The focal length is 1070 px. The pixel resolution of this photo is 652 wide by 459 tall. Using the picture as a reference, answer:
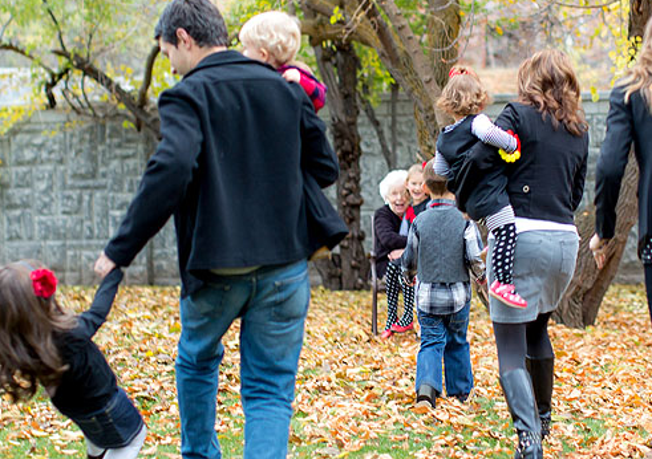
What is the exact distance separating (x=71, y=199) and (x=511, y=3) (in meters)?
7.16

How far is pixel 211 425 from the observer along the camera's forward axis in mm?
4120

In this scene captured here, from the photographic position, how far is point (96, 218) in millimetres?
14624

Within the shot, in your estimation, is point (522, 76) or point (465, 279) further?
point (465, 279)

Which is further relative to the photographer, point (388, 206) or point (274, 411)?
point (388, 206)

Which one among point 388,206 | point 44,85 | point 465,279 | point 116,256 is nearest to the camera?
point 116,256

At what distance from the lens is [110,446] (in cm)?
389

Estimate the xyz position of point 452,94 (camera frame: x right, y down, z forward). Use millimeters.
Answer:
(594, -635, 4997)

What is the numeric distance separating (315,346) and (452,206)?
2.60m

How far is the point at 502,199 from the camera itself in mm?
4615

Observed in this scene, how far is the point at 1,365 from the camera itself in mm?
3629

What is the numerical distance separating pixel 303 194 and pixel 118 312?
689cm

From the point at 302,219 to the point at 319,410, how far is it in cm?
231

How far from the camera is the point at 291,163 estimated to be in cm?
374

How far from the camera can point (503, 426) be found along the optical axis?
550 centimetres

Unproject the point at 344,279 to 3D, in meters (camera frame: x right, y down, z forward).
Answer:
(0.23, 0.62, 13.15)

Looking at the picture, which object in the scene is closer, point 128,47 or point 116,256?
point 116,256

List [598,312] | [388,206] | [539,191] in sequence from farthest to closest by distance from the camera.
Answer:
[598,312]
[388,206]
[539,191]

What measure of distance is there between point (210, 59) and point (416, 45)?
257 inches

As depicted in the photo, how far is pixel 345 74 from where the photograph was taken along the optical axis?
513 inches

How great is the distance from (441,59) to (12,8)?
5.75 metres

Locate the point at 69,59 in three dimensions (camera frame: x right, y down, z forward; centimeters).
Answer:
(-316, -211, 1343)

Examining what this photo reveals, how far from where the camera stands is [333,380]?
6783 millimetres
